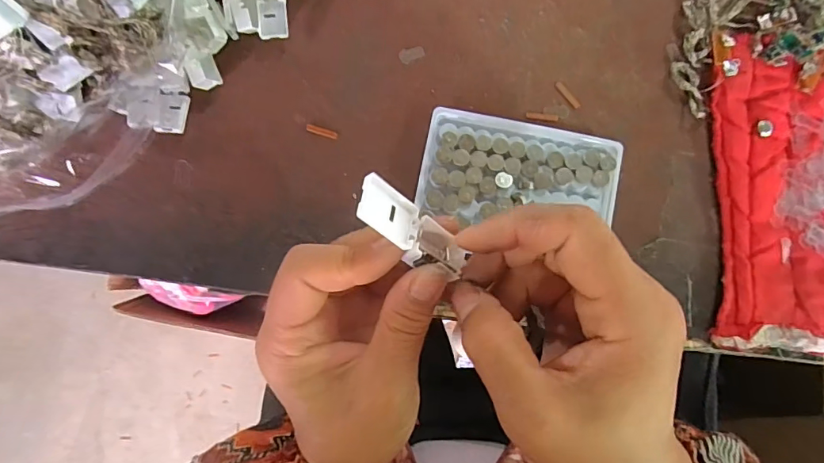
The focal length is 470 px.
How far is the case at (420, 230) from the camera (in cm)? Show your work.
Edge pixels: (361, 194), (460, 274)
Real size ≈ 5.1 cm
Size in the image = √((460 - 361)² + (274 - 194)²) = 127 px
Distance = focal length × real size / size in the image = 470 × 5.1 / 127 = 18.9 cm
